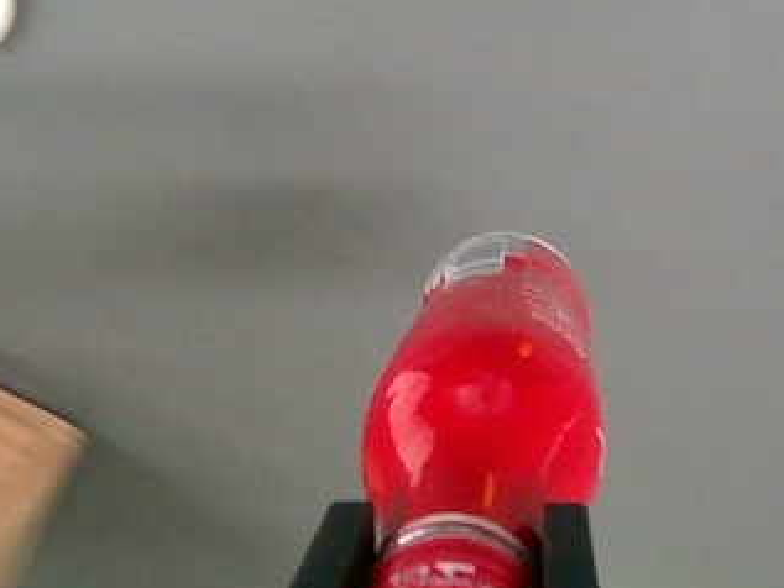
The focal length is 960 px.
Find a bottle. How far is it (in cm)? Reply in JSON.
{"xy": [483, 416], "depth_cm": 16.5}
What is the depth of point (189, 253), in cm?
59.1
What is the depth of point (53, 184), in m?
0.574
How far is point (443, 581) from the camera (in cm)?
12.1
